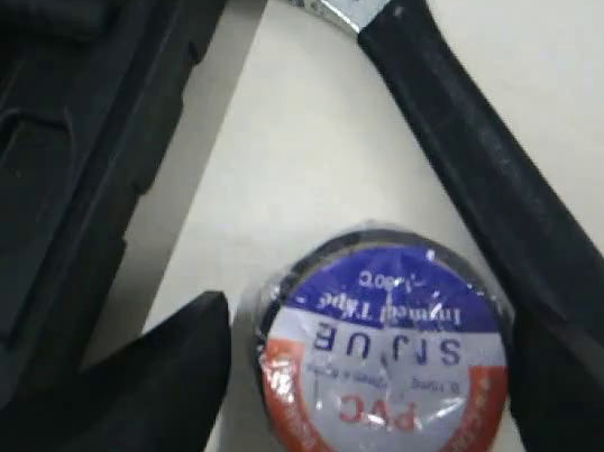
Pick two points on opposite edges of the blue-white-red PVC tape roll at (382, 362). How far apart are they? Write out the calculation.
Physical size ≈ 4.9 cm
Opposite edges: (254, 359), (508, 359)
Size in the image = 508 - 254 = 254 px
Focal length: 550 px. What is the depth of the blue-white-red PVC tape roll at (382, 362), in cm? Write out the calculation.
Distance = focal length * physical size / size in the image = 550 * 4.9 / 254 = 10.6 cm
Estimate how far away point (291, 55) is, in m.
0.151
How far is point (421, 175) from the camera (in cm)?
13.9
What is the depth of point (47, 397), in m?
0.073
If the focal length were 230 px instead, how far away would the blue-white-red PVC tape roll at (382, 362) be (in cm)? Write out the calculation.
Distance = focal length * physical size / size in the image = 230 * 4.9 / 254 = 4.4 cm
